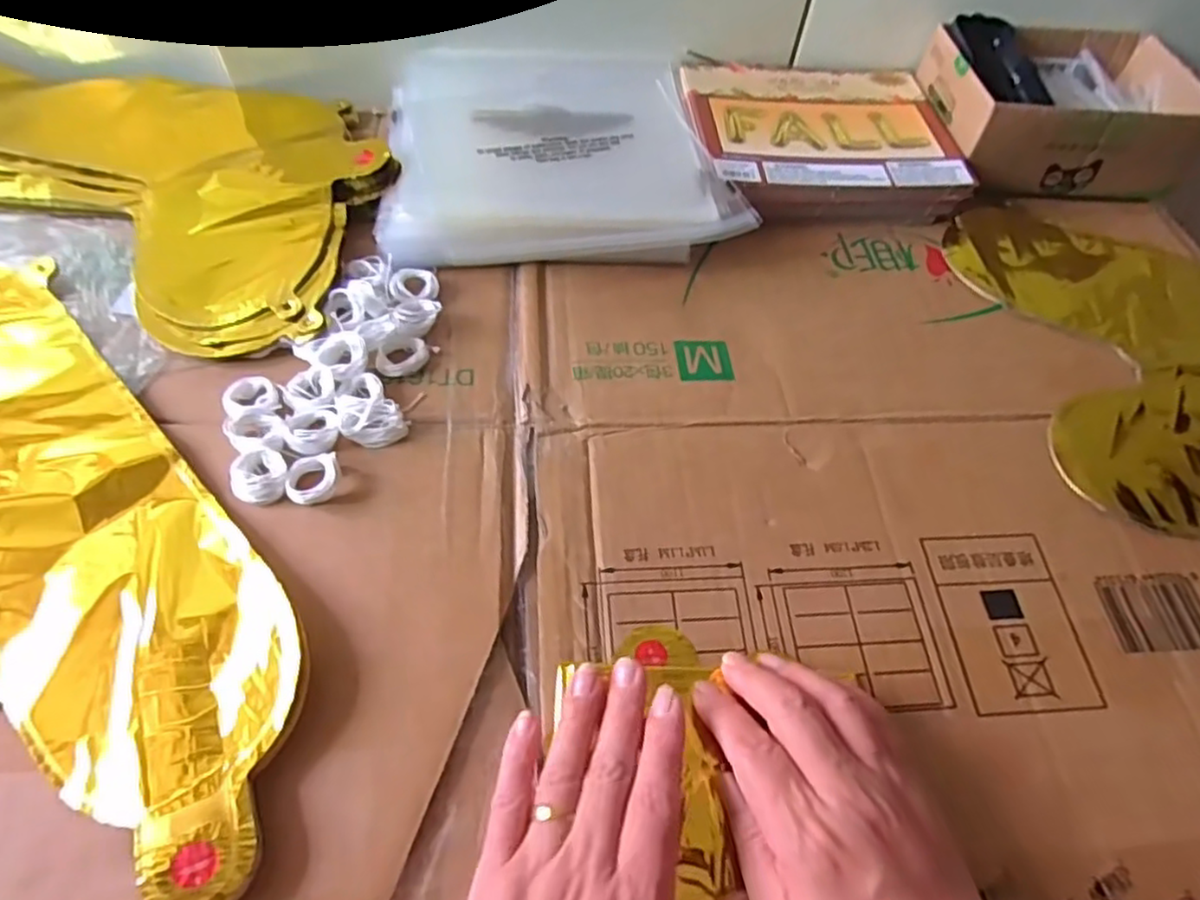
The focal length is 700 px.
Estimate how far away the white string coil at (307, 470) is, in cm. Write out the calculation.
Edge pixels: (286, 478), (340, 478)
Physical size ~ 2.8 cm
Apparent size = 340 - 286 = 54 px
Distance from the camera = focal length * physical size / apparent size = 700 * 2.8 / 54 = 36.3 cm
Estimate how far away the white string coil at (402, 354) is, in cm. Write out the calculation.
Edge pixels: (375, 356), (430, 356)
Physical size ~ 3.2 cm
Apparent size = 430 - 375 = 55 px
Distance from the camera = focal length * physical size / apparent size = 700 * 3.2 / 55 = 40.7 cm
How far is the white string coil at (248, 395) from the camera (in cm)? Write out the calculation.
Edge pixels: (221, 401), (280, 392)
Physical size ~ 3.3 cm
Apparent size = sqrt((280 - 221)**2 + (401 - 392)**2) = 60 px
Distance from the camera = focal length * physical size / apparent size = 700 * 3.3 / 60 = 38.5 cm
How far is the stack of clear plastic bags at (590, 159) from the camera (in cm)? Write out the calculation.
Edge pixels: (377, 215), (760, 215)
Physical size ~ 28.1 cm
Apparent size = 760 - 377 = 383 px
Distance from the camera = focal length * physical size / apparent size = 700 * 28.1 / 383 = 51.4 cm
